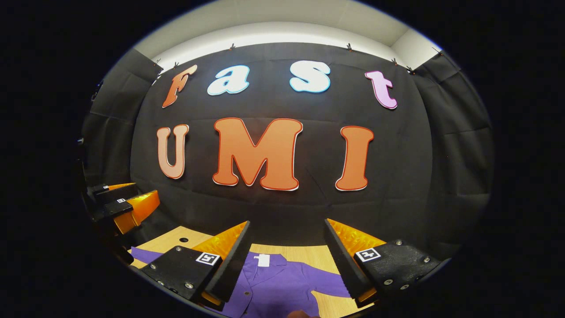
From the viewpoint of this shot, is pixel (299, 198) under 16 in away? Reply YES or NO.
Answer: NO
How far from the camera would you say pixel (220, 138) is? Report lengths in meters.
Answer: 0.539 m
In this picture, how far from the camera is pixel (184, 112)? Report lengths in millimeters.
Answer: 540 mm
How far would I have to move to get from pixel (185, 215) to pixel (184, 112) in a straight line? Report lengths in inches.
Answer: 25.4 in
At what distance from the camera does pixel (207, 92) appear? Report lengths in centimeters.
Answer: 54.0 cm
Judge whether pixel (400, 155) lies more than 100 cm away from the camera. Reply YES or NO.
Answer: NO
